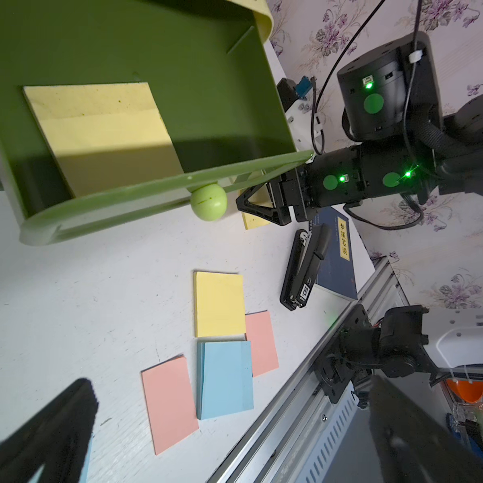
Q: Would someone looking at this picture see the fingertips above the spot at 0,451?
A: yes
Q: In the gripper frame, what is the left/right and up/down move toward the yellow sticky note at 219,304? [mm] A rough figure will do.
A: 24 mm left and 153 mm down
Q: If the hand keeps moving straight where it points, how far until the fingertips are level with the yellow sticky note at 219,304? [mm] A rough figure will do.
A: about 228 mm
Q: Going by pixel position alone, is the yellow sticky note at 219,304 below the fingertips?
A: no
